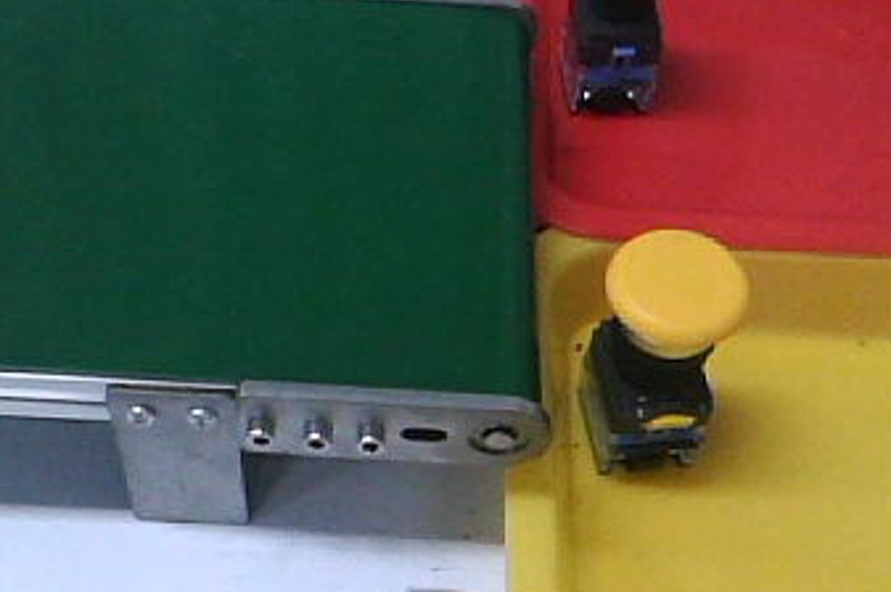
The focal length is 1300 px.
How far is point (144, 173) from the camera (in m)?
0.368
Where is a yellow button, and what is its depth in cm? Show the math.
Pixel: (678, 292)
Opposite edges: (620, 318), (736, 260)
Span in pixels = sqrt((736 - 620)**2 + (318 - 260)**2) = 130 px
Real span ~ 3.6 cm
Distance = focal length * real span / span in pixels = 1300 * 3.6 / 130 = 36.0 cm
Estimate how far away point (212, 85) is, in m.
0.389
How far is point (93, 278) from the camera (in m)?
0.346
